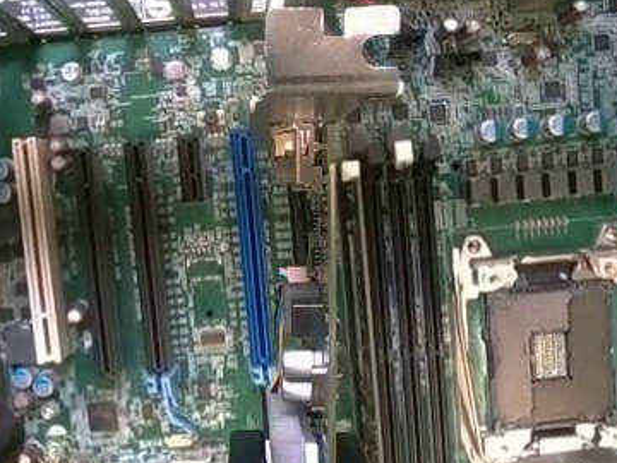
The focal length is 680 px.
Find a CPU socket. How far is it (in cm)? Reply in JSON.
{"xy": [540, 314], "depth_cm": 26.7}
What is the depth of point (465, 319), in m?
0.27
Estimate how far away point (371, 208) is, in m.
0.26
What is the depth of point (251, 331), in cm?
26.1
